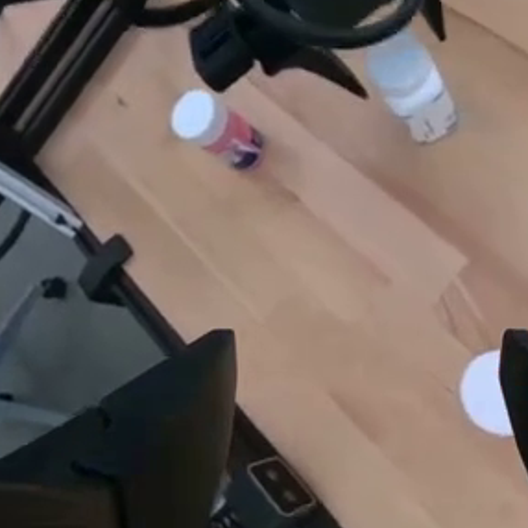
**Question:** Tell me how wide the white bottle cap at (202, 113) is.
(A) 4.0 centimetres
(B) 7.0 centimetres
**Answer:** (A) 4.0 centimetres

